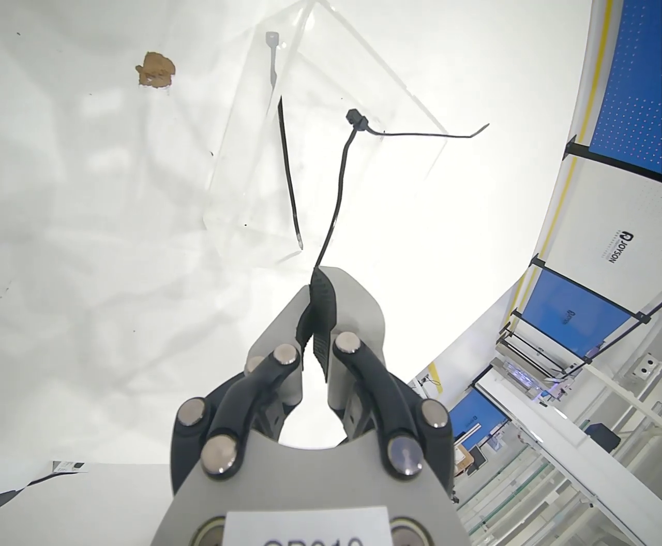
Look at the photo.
**Work out how far the white table seen at [93, 216] is from the brown scrap seen at [156, 70]. Roughly is fine. Spell it out.**
sixty-eight millimetres

**To grasp the brown scrap seen at [156, 70], what opening width is needed? Roughly is fine. Spell it out.**
fourteen millimetres

**depth of the white table seen at [93, 216]
Roughly is fine. Spell it out.**
one hundred ten millimetres

